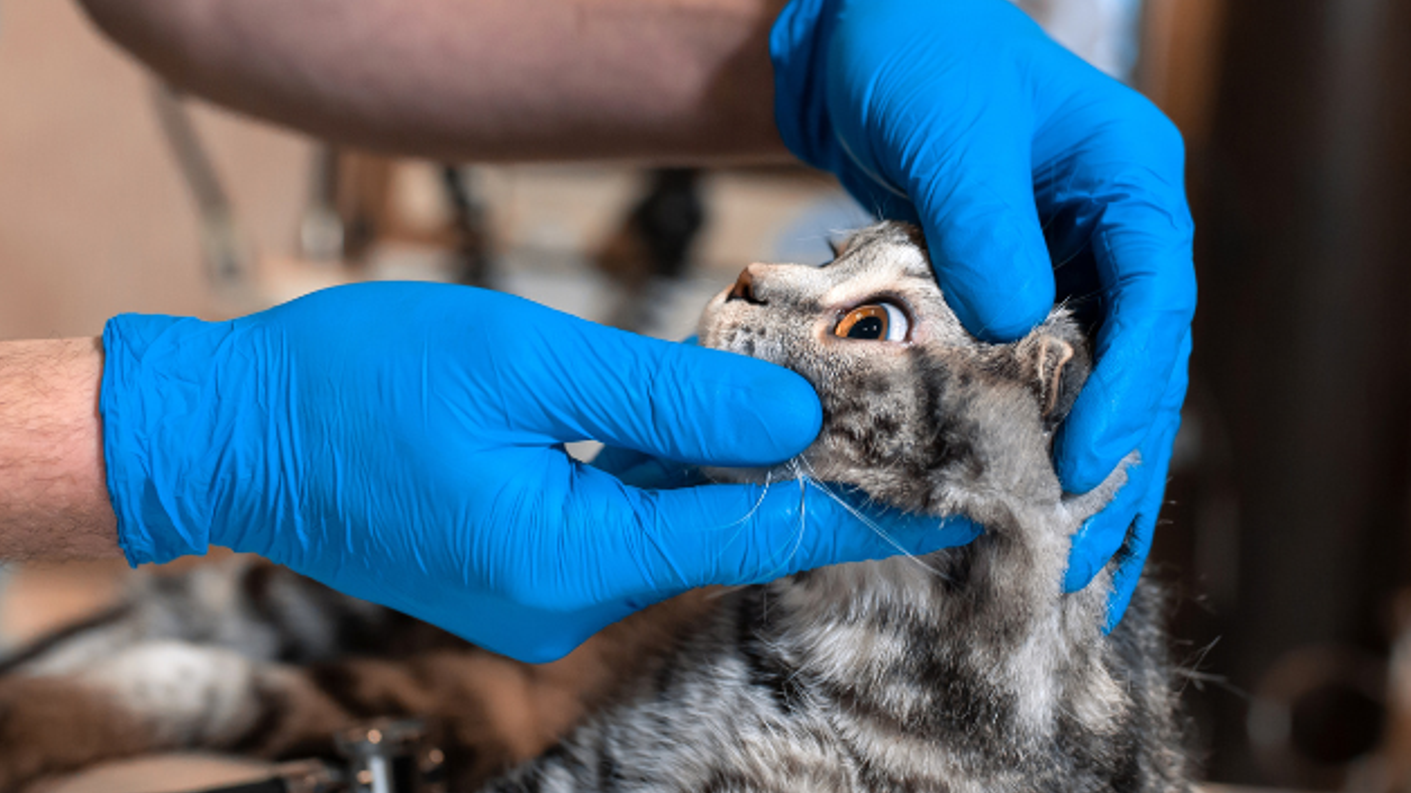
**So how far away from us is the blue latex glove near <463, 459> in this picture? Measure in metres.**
It's roughly 0.460m from the lens.

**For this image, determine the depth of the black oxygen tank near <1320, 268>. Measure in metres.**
1.189m.

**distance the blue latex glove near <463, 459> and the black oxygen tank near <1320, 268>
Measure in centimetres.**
I'd say 84.1cm.

